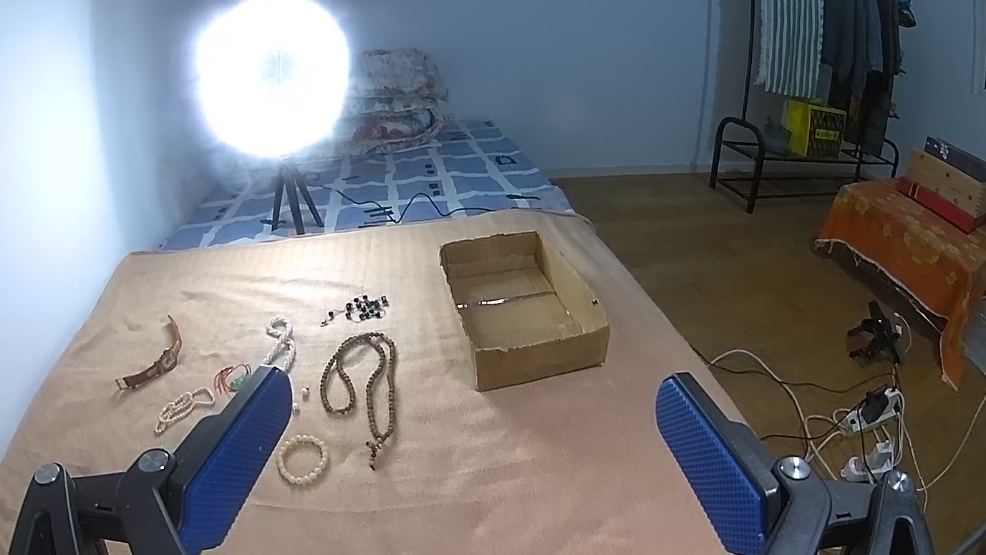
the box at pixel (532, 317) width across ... 18.1 centimeters
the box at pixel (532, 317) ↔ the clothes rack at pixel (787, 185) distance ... 227.7 centimeters
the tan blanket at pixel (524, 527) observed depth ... 33.1 centimeters
